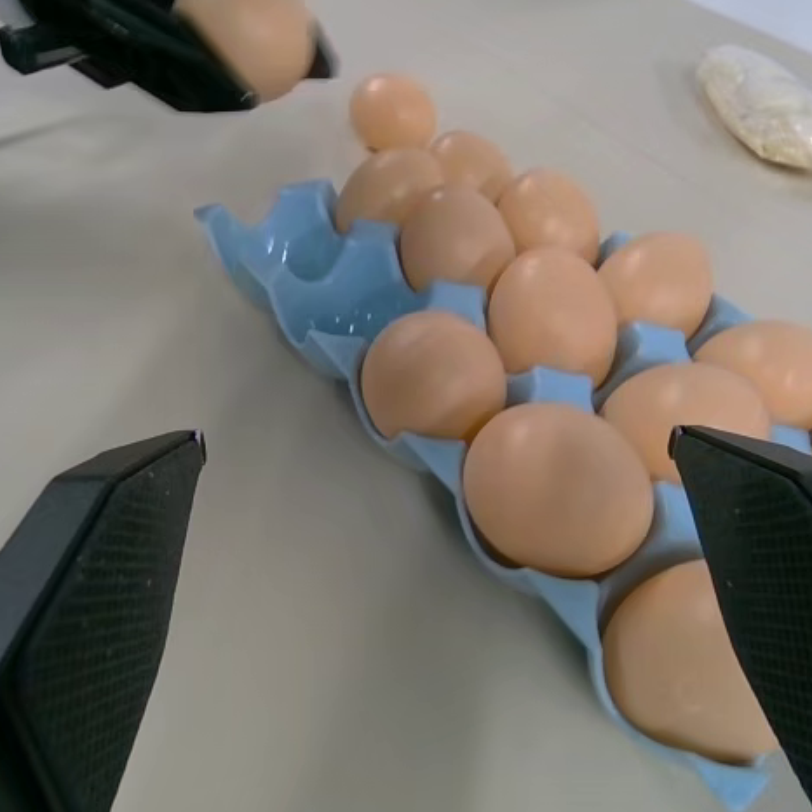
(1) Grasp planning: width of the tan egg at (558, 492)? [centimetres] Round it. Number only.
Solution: 5
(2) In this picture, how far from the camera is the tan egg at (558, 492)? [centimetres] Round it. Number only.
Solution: 16
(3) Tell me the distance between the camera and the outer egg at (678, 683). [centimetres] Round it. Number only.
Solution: 15
